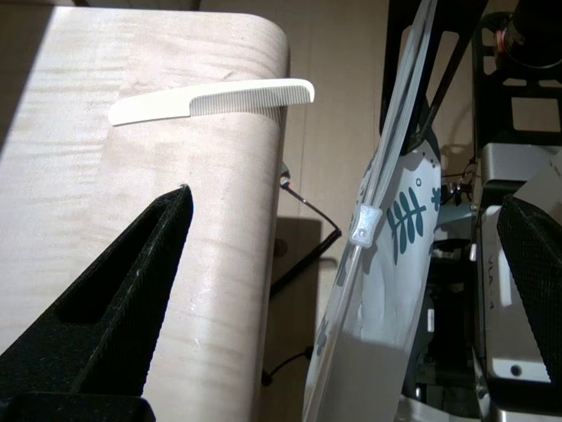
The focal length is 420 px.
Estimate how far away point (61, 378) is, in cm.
6.7
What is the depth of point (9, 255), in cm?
29.9
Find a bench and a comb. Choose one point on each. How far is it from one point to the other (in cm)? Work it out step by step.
Bench: pixel (63, 173), depth ≈ 32.1 cm
Comb: pixel (210, 100), depth ≈ 34.0 cm
Gap in the image plane ≈ 12.6 cm
Depth gap = 34.0 - 32.1 = 1.9 cm
Total distance = √(gap in the image plane² + depth gap²) = √(12.6² + 1.9²) = 12.7 cm
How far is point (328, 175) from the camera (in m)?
1.170
